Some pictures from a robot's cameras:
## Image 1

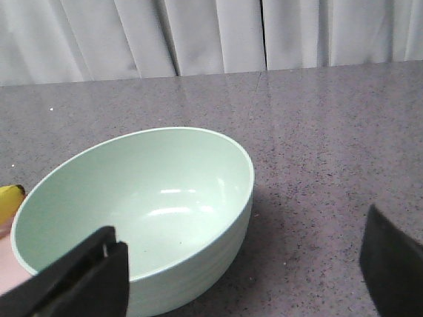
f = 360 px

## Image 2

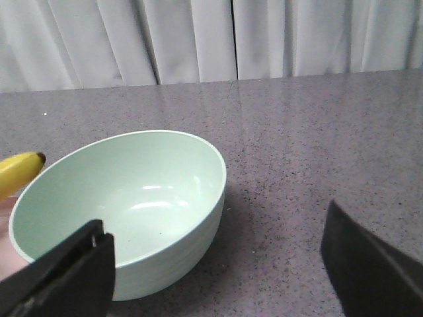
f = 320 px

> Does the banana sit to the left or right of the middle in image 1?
left
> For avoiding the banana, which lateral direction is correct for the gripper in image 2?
right
